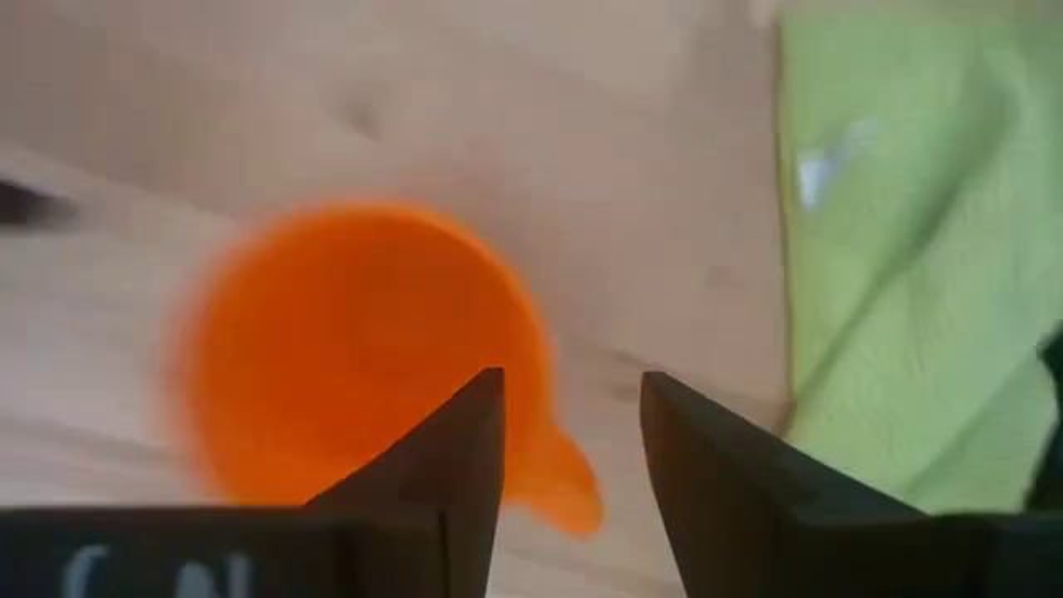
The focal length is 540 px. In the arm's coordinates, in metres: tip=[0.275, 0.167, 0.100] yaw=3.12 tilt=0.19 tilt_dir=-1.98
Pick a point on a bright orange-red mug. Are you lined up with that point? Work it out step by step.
Bright orange-red mug: pixel (359, 356)
Going straight down, the gripper lands at: (541, 296)
Gap right in the image ≈ -0.065 m
Gap up in the image ≈ -0.013 m
Image right, in the arm's axes = (cos(yaw), sin(yaw)) = (cos(3.12), sin(3.12)) = (-1.000, 0.022)
Image up, in the arm's axes = (-sin(yaw), cos(yaw)) = (-0.022, -1.000)
Move = gap right * image right + gap up * image up = -0.065 * (-1.000, 0.022) + (-0.013) * (-0.022, -1.000) = (0.065, 0.012) m
Target = tip + move = (0.275, 0.167) + (0.065, 0.012) = (0.340, 0.179) m
Length of the move = sqrt(0.065^2 + 0.012^2) = 0.066 m
Lined up (within 0.02 m)? 0.066 >= 0.02, so no
